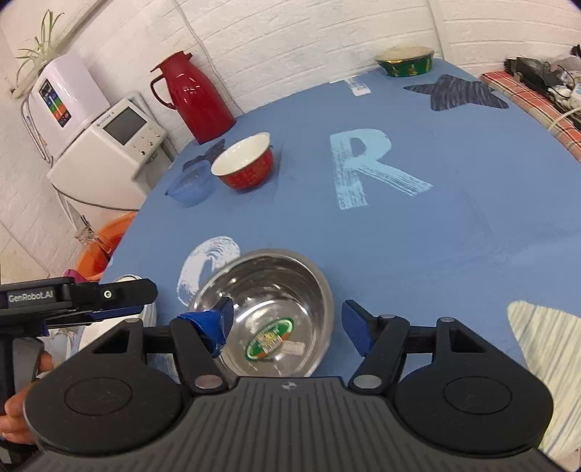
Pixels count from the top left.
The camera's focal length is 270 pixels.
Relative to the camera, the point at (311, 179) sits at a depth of 0.38 m.
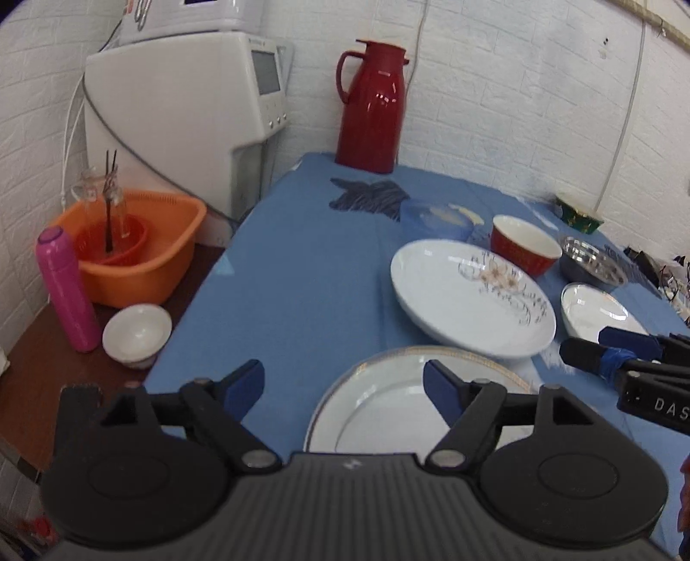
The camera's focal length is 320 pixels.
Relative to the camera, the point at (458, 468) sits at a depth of 0.06 m.
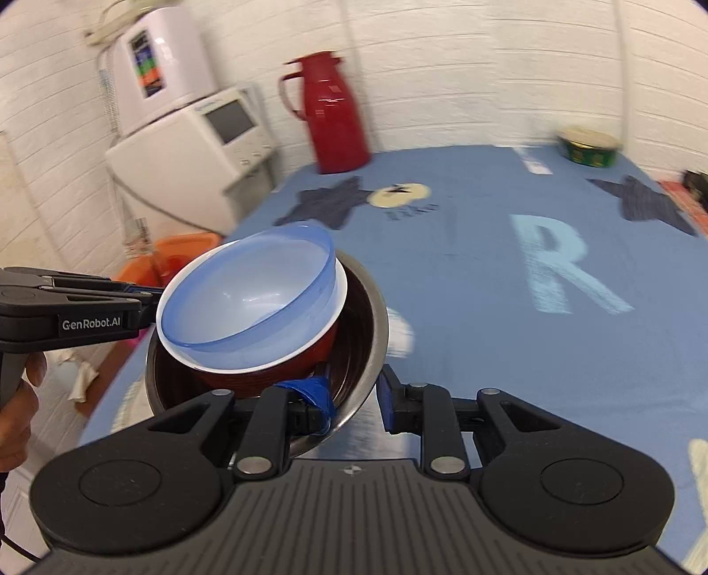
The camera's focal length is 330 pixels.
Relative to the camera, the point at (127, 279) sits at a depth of 0.77 m.
